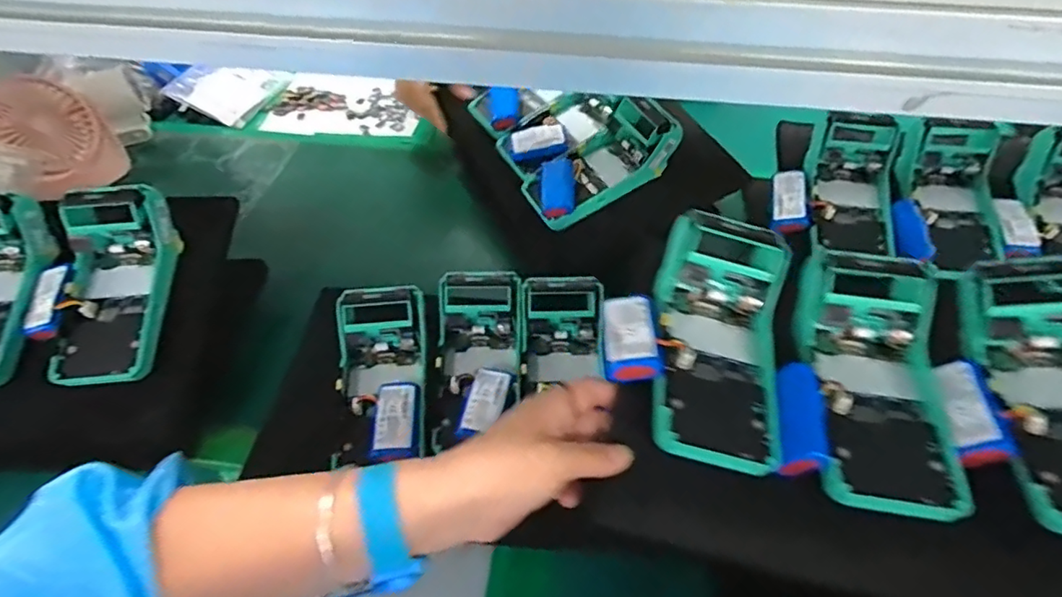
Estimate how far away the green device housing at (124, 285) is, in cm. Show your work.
Endpoints: (124, 184), (110, 384)
Real size ≈ 16.8 cm
Size in the image = sqrt((124 - 110)^2 + (384 - 184)^2) = 200 px
Focal length ≈ 570 px
Depth = focal length * real size / size in the image = 570 * 16.8 / 200 = 47.9 cm
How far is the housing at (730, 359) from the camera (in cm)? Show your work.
Endpoints: (723, 216), (713, 465)
Real size ≈ 16.6 cm
Size in the image = sqrt((723 - 713)^2 + (465 - 216)^2) = 249 px
Depth = focal length * real size / size in the image = 570 * 16.6 / 249 = 38.0 cm
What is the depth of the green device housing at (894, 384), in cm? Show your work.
Endpoints: (857, 252), (903, 516)
Real size ≈ 17.3 cm
Size in the image = sqrt((903 - 857)^2 + (516 - 252)^2) = 268 px
Depth = focal length * real size / size in the image = 570 * 17.3 / 268 = 36.8 cm
